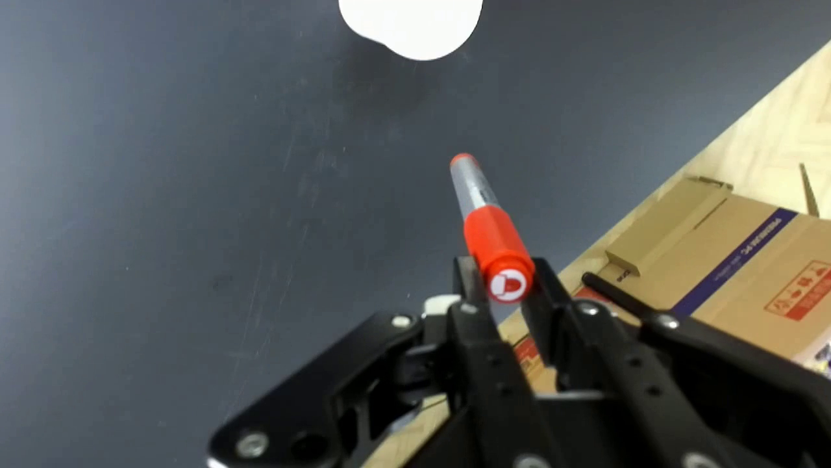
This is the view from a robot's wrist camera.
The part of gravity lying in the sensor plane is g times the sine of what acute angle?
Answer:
Approx. 32 deg
